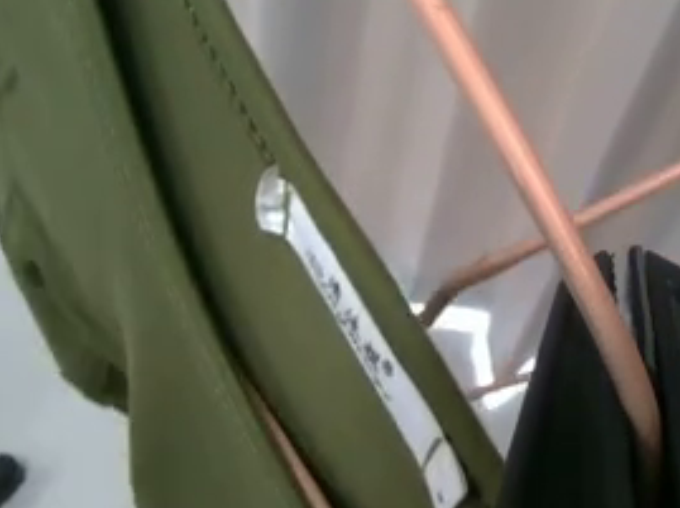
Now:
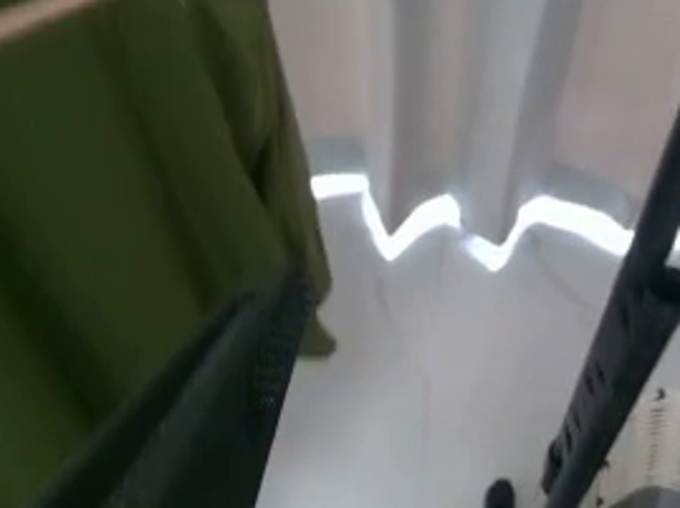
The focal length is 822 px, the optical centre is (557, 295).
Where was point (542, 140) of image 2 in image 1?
hidden
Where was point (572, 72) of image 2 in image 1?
out of view
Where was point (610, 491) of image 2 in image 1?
out of view
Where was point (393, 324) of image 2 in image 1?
hidden
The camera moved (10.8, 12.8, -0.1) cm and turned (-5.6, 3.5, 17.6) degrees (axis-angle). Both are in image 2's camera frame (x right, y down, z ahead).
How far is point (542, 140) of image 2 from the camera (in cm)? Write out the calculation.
Match in image 1: hidden, so can't triangulate
Depth by eye ≈ 117.7 cm
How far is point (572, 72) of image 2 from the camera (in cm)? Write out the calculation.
Match in image 1: out of view, so can't triangulate
Depth by eye ≈ 109.5 cm
